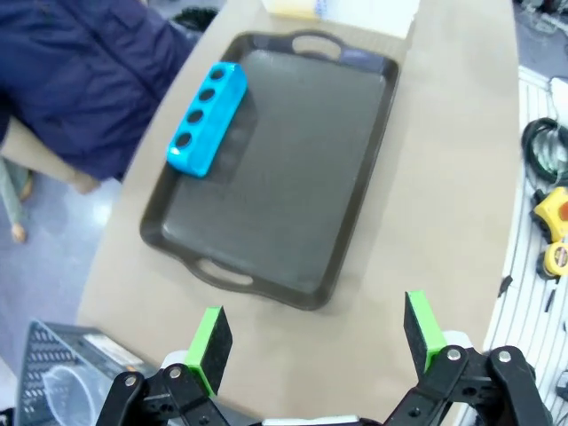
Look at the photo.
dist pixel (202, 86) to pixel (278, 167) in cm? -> around 16.6 cm
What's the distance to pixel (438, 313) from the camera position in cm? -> around 37.3 cm
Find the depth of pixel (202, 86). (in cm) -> around 43.9 cm
